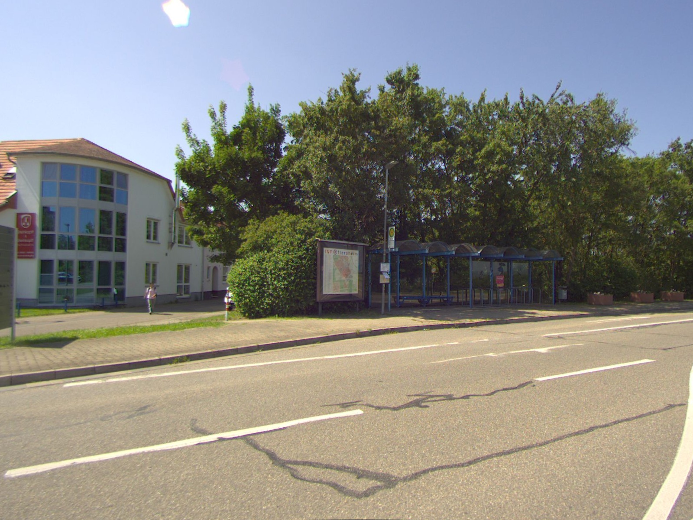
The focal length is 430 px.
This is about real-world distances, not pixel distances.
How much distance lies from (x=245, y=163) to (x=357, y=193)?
4.87 meters

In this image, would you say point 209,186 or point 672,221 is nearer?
point 209,186

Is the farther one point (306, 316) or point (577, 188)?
point (577, 188)

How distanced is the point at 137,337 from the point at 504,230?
1838 centimetres

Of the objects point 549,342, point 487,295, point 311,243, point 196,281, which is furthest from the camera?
point 196,281

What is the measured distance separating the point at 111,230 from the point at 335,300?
17.2 meters

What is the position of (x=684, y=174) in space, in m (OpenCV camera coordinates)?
(23.56, -5.70, 28.78)

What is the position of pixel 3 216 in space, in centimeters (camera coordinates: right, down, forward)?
(-1867, -225, 2408)

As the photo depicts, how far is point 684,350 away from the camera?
7.81 meters

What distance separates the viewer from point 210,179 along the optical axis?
61.0 ft

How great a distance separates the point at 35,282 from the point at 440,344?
79.5 ft

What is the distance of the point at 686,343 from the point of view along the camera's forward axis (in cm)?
859

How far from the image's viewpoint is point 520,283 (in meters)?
24.0

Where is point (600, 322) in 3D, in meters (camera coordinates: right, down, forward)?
(8.20, 1.94, 13.39)

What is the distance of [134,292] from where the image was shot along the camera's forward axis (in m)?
27.4

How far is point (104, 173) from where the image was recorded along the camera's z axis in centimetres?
2536

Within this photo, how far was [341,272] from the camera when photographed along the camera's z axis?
609 inches

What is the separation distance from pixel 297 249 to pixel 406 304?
6204mm

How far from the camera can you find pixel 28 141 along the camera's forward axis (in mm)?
29049

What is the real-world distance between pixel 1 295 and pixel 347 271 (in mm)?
9669

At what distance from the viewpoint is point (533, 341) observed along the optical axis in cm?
936

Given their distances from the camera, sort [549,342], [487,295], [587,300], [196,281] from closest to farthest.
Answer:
[549,342]
[487,295]
[587,300]
[196,281]

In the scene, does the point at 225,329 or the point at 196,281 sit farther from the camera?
the point at 196,281
